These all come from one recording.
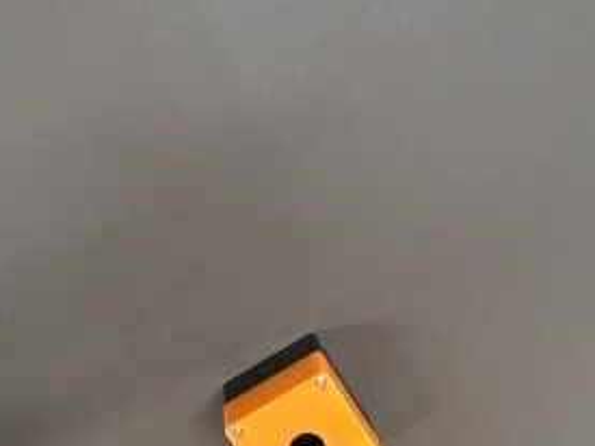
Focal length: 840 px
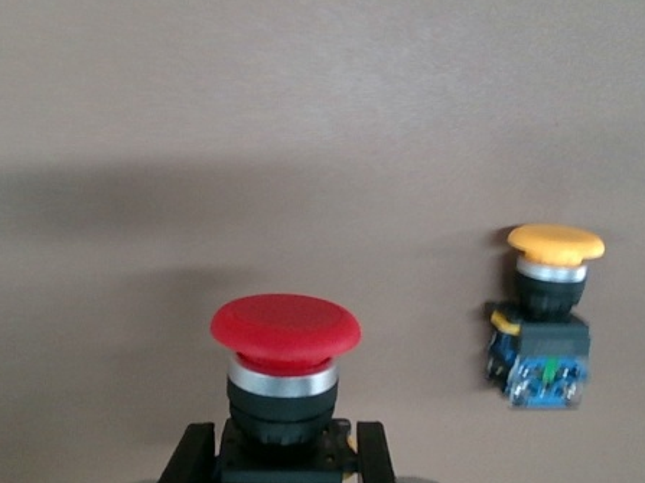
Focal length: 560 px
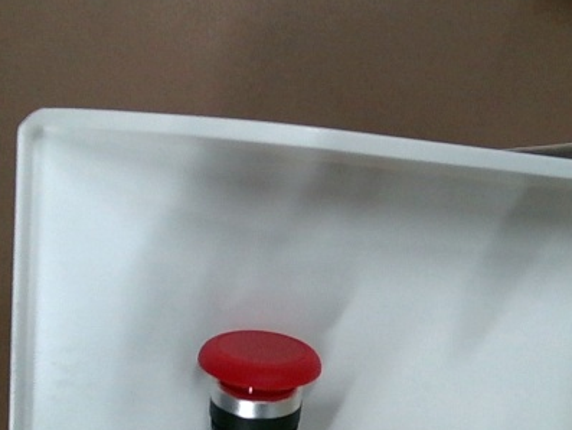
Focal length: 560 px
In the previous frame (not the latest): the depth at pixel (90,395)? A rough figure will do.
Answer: 25 cm
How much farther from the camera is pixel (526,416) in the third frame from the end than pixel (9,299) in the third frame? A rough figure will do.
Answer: 24 cm
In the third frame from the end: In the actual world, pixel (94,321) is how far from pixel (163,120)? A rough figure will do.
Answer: 14 cm
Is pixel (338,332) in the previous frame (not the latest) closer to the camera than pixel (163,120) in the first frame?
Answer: yes
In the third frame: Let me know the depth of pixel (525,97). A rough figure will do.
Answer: 35 cm
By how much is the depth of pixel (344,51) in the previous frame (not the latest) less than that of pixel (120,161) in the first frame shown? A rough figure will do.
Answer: 27 cm
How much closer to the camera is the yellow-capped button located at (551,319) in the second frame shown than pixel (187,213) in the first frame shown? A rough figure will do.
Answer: 28 cm
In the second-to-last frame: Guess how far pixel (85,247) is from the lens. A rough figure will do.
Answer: 24 cm
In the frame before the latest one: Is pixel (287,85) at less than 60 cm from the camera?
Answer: yes
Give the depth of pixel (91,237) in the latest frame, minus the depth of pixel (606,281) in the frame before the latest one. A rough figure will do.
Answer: -7 cm
